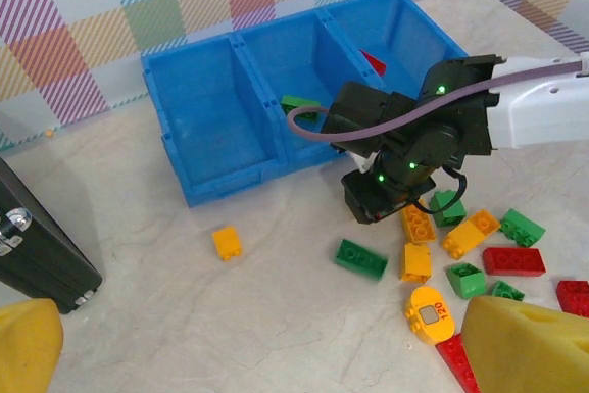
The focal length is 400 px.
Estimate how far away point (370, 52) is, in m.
0.76
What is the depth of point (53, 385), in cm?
47.5
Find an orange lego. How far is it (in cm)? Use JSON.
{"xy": [226, 238], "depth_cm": 54.3}
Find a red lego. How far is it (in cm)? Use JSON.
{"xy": [502, 260], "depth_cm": 51.2}
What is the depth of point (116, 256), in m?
0.56
